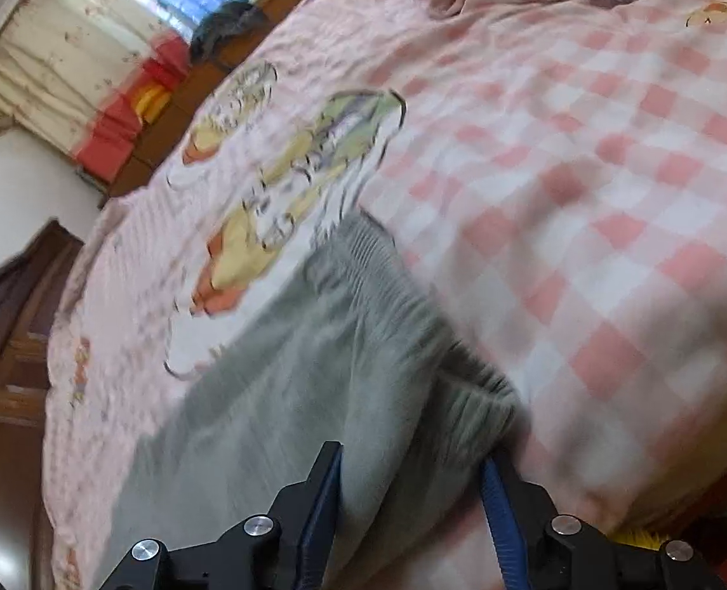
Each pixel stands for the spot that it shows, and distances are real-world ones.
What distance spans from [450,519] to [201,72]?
244.8cm

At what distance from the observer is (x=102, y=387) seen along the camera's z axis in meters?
0.607

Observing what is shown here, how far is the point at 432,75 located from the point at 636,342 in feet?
0.907

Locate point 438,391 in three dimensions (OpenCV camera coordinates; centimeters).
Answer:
(2.2, 2.8, 10.9)

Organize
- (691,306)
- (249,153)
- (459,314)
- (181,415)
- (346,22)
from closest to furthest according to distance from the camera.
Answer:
(691,306)
(459,314)
(181,415)
(249,153)
(346,22)

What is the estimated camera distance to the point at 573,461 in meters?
0.086

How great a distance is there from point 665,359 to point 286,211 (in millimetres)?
294

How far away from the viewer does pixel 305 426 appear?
149mm

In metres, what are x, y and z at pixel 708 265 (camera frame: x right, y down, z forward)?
(0.091, -0.012, 0.075)

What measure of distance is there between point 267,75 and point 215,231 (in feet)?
1.550

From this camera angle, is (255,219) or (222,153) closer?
(255,219)

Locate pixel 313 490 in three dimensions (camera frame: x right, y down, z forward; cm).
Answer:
(-1.3, 4.8, 8.8)

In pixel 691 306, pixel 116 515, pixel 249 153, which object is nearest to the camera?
pixel 691 306

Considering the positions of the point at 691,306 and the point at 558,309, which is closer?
the point at 691,306

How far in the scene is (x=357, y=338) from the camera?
0.475ft

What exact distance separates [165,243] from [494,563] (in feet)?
2.451

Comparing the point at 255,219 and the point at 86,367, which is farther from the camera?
the point at 86,367

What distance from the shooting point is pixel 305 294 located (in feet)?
0.643

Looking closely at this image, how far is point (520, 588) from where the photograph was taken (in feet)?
0.183

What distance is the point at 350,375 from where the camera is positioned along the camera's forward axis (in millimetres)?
141

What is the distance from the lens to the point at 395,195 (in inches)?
8.00

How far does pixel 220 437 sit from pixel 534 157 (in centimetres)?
20.9

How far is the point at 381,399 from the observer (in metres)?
0.110
